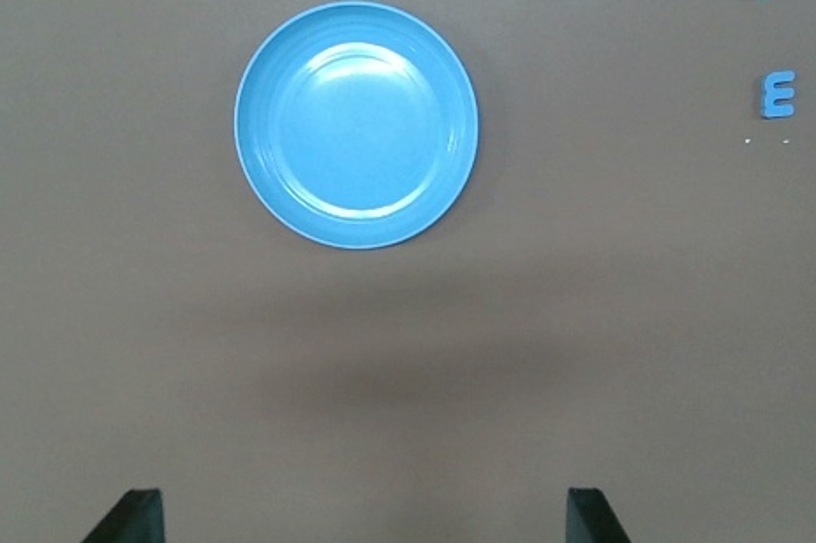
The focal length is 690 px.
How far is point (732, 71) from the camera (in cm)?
56.1
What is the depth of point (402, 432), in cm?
63.0
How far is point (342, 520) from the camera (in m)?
0.649
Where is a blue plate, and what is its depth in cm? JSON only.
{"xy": [356, 127], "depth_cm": 56.9}
